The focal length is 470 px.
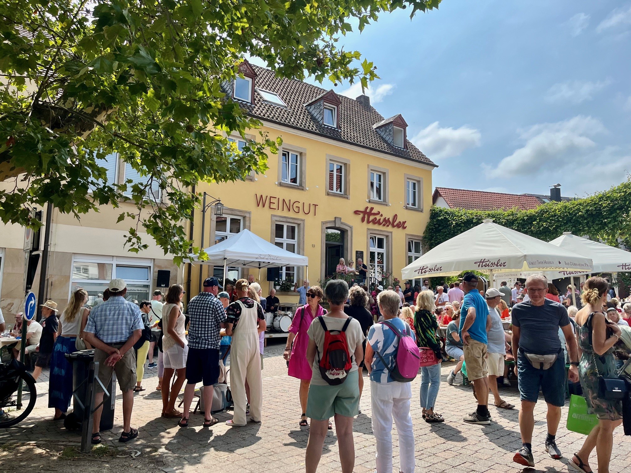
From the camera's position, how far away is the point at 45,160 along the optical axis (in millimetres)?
3852

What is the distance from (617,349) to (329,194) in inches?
626

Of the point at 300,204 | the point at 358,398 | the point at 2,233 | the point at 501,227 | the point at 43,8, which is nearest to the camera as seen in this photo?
the point at 358,398

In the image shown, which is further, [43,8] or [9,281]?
[9,281]

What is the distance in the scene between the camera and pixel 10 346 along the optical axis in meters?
7.65

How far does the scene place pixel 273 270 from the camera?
675 inches

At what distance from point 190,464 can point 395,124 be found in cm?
2134

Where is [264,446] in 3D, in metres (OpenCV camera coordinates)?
(-0.54, 2.23, 4.98)

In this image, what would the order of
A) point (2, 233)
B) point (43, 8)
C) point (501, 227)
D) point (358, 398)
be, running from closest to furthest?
point (358, 398) < point (43, 8) < point (501, 227) < point (2, 233)

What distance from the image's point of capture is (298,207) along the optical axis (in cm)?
1894

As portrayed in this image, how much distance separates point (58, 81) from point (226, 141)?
8.06 ft

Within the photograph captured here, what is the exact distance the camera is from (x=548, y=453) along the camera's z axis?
4.59m

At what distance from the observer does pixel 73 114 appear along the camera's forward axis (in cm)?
613

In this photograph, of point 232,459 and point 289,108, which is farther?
point 289,108

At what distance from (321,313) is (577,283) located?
26136 mm

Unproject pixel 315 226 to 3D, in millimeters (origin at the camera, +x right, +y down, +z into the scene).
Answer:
(-19, -433, 19406)

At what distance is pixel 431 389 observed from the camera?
5.88 metres

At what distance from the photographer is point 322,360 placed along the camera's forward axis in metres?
3.81

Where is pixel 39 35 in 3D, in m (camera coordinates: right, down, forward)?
(-3.07, -2.23, 5.22)

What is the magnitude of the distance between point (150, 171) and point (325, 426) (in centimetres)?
362

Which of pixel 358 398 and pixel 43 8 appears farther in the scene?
pixel 43 8

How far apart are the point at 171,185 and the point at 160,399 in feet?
11.2

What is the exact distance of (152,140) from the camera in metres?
6.80
